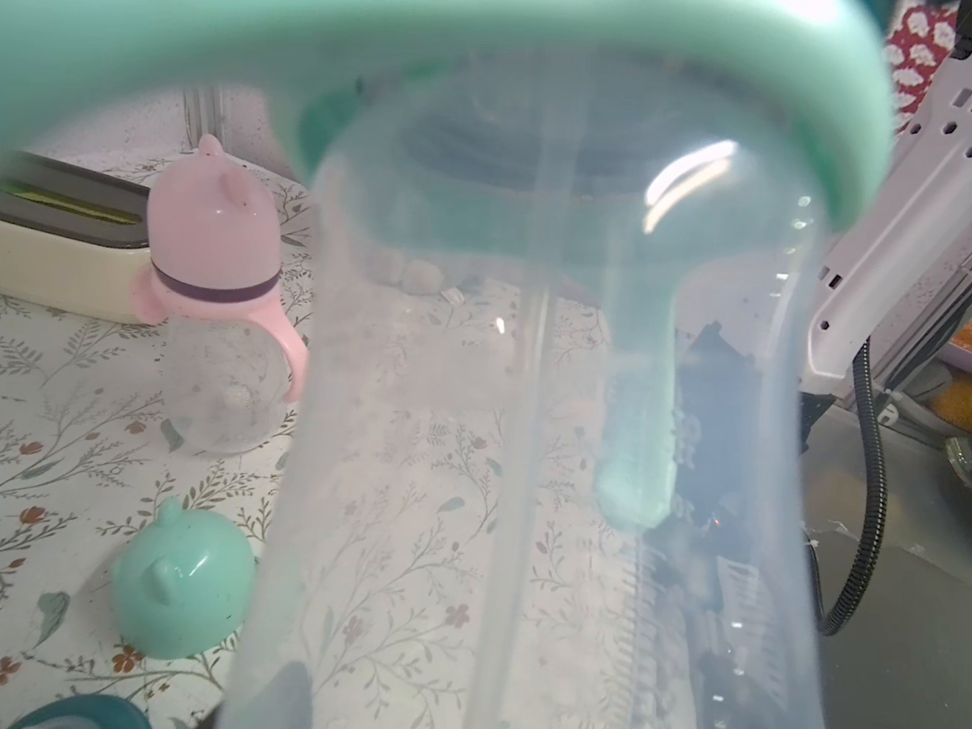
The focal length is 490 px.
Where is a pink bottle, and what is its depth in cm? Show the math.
Location: (236, 354)
Edges: (185, 158), (246, 450)
Span in the image = sqrt((246 - 185)^2 + (450 - 158)^2) = 298 px
True span: about 18.3 cm
Depth = focal length * true span / span in the image = 490 * 18.3 / 298 = 30.1 cm
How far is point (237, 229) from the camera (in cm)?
25.8
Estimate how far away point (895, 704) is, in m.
0.355
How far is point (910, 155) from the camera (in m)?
0.278
